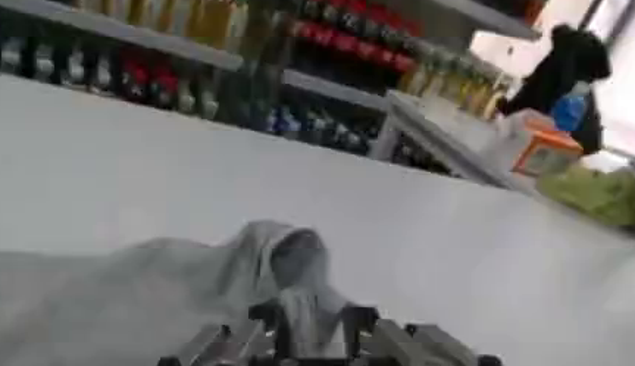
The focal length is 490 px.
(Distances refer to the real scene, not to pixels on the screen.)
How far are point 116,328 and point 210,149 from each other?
288 millimetres

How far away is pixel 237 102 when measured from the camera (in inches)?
52.39

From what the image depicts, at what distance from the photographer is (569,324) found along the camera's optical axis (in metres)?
0.48

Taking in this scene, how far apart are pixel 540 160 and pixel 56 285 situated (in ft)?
3.23

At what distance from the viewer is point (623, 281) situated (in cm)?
65.2

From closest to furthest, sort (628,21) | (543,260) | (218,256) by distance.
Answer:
(218,256) → (543,260) → (628,21)

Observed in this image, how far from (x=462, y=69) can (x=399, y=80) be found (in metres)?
0.23

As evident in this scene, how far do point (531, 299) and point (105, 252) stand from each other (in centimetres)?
40.4

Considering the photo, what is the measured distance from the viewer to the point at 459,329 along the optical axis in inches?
15.23

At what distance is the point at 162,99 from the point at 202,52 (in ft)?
0.54

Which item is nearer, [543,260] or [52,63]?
[543,260]

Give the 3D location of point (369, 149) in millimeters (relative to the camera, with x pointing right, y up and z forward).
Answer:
(166, 109, 1601)

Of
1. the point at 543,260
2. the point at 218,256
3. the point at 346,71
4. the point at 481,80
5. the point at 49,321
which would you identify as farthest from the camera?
the point at 481,80

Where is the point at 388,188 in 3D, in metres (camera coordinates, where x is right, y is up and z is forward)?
(0.088, -0.008, 0.617)

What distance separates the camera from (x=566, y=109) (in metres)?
1.17

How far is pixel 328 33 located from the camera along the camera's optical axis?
4.574ft

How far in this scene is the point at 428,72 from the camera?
1.58 metres

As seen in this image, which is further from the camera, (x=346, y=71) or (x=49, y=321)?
(x=346, y=71)

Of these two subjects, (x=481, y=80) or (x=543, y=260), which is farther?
(x=481, y=80)

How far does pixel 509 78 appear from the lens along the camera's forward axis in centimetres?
174.9

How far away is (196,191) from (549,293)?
1.251 feet

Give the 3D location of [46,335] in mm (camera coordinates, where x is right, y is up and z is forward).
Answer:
(-131, -74, 223)

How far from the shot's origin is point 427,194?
0.65 metres
